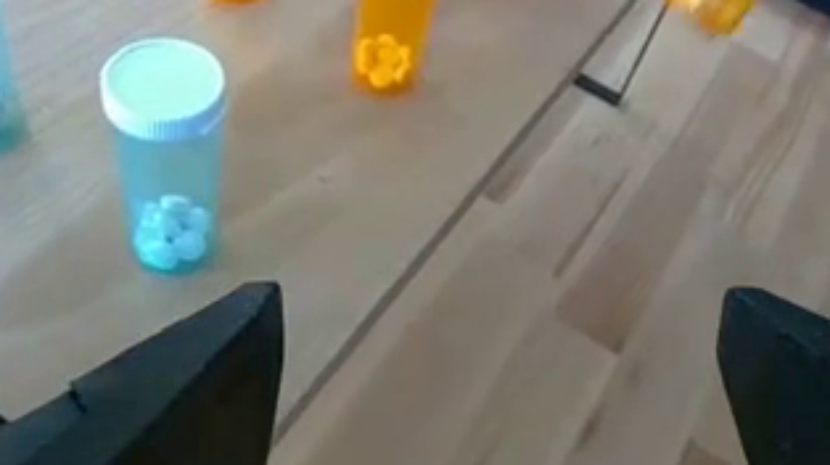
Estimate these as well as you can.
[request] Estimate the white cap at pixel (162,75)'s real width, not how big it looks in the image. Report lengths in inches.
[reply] 1.0
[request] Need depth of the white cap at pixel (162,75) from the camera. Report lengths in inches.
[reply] 7.5
